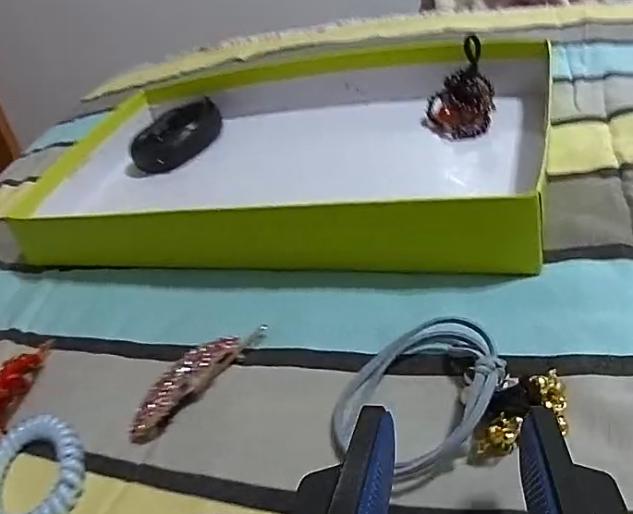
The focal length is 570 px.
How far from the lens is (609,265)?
0.18 meters

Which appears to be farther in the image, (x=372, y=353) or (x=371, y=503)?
(x=372, y=353)

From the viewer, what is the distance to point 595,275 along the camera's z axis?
0.17 meters

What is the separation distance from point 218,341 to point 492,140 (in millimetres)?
155

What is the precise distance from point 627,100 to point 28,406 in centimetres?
31.7

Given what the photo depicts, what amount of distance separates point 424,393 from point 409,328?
0.087 feet

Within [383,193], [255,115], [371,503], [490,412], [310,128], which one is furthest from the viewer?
[255,115]

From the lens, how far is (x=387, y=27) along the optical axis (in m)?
0.43

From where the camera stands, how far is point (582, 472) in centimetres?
8.5

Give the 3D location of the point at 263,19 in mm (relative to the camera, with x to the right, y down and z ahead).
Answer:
(-148, -564, 1288)

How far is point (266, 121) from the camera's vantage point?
34.3cm

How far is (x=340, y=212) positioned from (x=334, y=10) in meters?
1.25

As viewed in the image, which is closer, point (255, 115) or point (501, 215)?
point (501, 215)

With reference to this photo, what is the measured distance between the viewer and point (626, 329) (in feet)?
0.51

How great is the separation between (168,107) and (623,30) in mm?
317

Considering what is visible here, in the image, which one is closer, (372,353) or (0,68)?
(372,353)

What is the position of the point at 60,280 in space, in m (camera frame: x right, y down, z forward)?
(-0.137, 0.011, 0.280)

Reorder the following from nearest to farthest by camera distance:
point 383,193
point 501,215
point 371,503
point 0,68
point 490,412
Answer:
1. point 371,503
2. point 490,412
3. point 501,215
4. point 383,193
5. point 0,68

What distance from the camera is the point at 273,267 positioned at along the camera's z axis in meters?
0.23

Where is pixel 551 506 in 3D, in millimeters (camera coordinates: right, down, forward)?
(36, 40, 79)

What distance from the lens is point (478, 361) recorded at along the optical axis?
0.16 meters

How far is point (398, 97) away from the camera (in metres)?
0.32

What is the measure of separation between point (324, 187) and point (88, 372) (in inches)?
5.29
